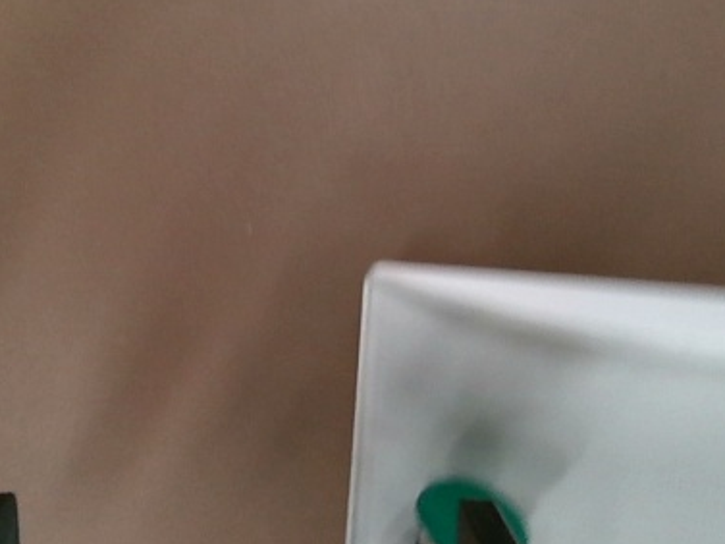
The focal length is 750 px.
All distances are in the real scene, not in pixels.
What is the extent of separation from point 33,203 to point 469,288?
0.715 feet

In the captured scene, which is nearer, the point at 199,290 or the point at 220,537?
the point at 199,290

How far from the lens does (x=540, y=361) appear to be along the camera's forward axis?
0.821 ft

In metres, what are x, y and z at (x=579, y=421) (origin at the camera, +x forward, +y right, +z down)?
(0.261, 0.073, 0.050)

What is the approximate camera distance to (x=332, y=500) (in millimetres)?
369

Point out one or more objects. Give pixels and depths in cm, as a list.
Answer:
- button (442,502): 26.0 cm
- drawer (637,417): 26.0 cm

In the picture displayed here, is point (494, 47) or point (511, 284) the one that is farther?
point (494, 47)

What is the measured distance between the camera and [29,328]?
358 millimetres

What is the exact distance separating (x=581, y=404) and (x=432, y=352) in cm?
5.3

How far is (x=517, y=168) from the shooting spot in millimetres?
320

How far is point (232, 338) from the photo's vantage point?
351 millimetres

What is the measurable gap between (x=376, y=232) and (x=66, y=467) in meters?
0.204

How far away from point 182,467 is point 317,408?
7.8cm

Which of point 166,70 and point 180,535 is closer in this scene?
point 166,70

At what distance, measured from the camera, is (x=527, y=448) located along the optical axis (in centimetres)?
26.6

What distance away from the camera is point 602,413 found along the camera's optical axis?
0.259m

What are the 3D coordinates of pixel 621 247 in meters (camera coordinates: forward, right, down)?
(0.326, 0.109, -0.010)

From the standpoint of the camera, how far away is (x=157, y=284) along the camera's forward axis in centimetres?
34.6
